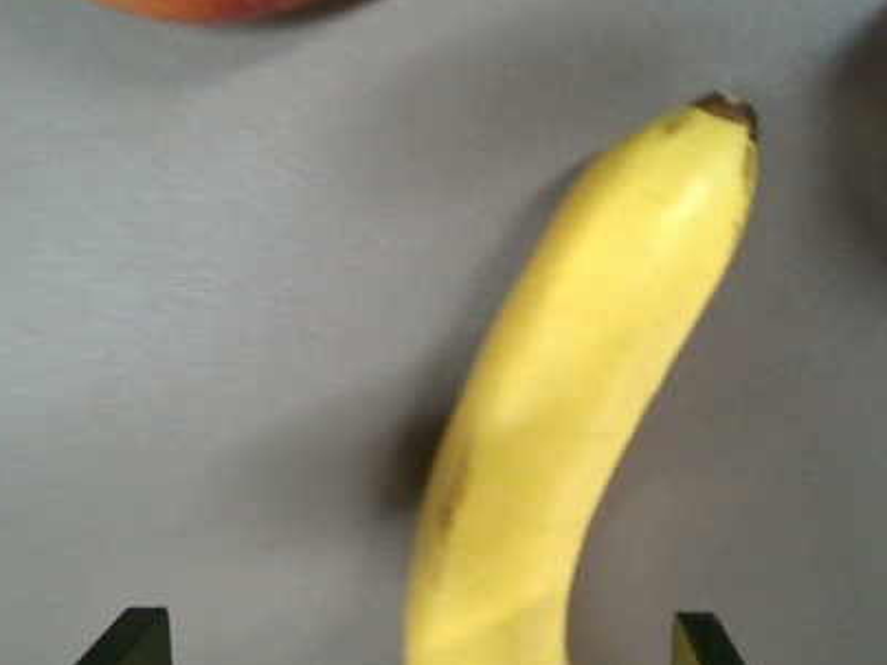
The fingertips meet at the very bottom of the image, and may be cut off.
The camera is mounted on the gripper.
the banana at (x=578, y=415) from gripper fingertips:
57 millimeters
